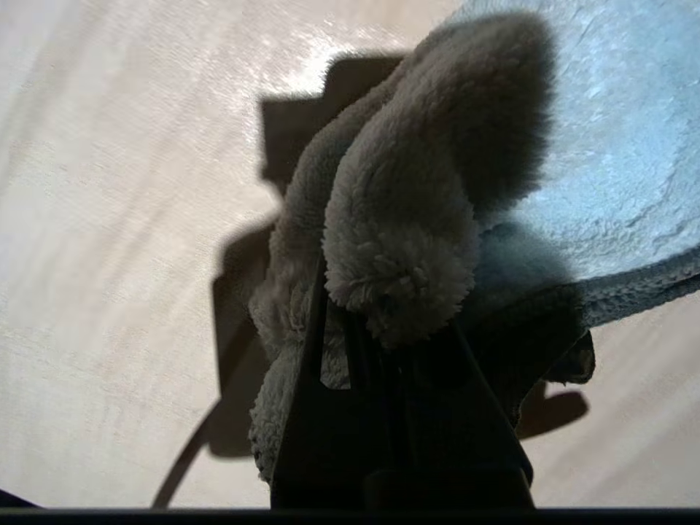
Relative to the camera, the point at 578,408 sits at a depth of eighteen centimetres.
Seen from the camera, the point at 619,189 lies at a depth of fifteen centimetres.
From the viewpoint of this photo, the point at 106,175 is sixteen centimetres away.
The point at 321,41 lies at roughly fourteen centimetres from the camera.
